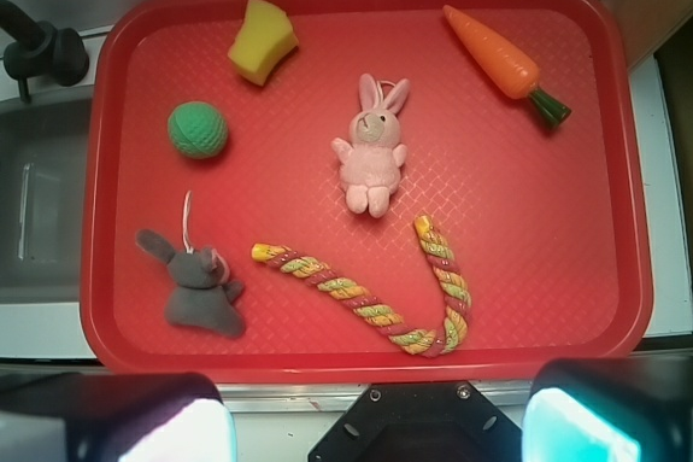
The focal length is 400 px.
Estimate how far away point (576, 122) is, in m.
0.302
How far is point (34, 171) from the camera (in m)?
0.318
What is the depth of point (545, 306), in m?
0.288
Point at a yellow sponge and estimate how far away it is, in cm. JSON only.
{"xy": [263, 42], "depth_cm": 29.3}
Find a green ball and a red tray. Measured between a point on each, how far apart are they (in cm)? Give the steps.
Green ball: at (199, 129), depth: about 27.9 cm
Red tray: at (568, 199), depth: about 29.6 cm
Gap in the image plane: about 27.6 cm
Depth gap = 29.6 - 27.9 = 1.7 cm
Distance = sqrt(gap in the image plane^2 + depth gap^2) = sqrt(27.6^2 + 1.7^2) = 27.7 cm
